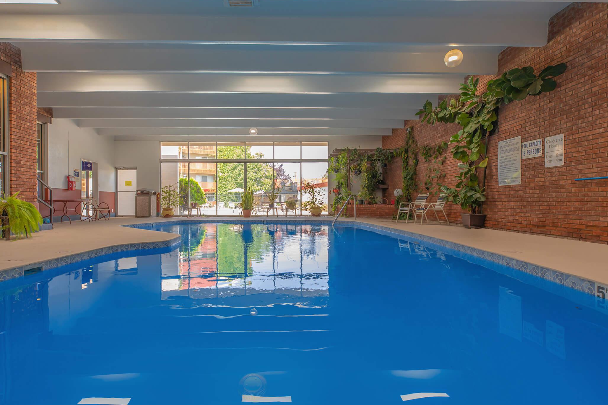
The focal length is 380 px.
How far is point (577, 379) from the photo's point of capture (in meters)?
1.76

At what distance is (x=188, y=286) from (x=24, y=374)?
1735mm

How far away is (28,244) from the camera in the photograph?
16.5ft

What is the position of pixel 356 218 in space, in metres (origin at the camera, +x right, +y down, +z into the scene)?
(1.61, 0.49, 11.92)

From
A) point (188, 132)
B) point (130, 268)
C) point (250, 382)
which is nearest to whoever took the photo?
point (250, 382)

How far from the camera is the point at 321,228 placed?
387 inches

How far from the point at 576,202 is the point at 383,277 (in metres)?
3.62

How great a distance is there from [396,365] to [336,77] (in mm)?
7109

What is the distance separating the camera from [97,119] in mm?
11127

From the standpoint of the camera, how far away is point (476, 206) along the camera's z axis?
8.22 meters

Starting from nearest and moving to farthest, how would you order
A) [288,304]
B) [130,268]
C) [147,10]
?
[288,304] → [130,268] → [147,10]

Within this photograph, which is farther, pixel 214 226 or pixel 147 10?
pixel 214 226

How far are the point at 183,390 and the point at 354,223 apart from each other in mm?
9364

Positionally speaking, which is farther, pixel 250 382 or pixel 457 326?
pixel 457 326

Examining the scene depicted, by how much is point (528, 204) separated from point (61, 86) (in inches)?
361

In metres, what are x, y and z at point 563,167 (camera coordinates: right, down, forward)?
(3.88, -0.53, 5.90)

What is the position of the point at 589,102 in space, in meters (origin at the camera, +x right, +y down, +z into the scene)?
(3.89, -1.37, 5.39)

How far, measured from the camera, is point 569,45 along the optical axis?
18.7 feet

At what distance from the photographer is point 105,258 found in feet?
15.7

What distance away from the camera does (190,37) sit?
5.38m

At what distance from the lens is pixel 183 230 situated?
9649mm

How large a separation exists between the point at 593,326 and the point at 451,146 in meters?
7.57

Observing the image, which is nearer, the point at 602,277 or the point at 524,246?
the point at 602,277
